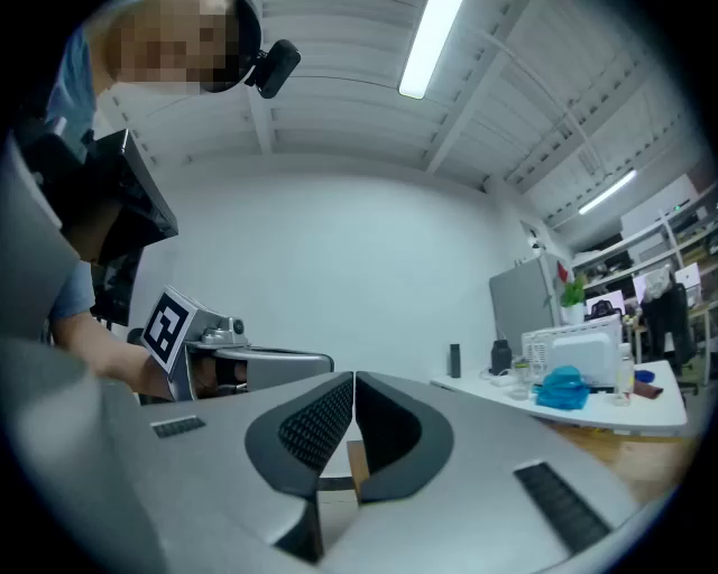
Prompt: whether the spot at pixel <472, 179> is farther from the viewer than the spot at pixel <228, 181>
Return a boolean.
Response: true

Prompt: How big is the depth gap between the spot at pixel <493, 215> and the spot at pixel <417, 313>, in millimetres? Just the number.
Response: 290

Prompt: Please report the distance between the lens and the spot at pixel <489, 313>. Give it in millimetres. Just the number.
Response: 1066

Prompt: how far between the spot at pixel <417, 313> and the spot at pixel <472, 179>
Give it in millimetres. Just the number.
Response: 1633

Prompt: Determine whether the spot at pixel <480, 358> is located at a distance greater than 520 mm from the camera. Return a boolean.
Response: true

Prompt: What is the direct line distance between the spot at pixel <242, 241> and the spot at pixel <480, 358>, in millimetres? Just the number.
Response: 1868

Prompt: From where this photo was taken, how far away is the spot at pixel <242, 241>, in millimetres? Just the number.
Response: 1062

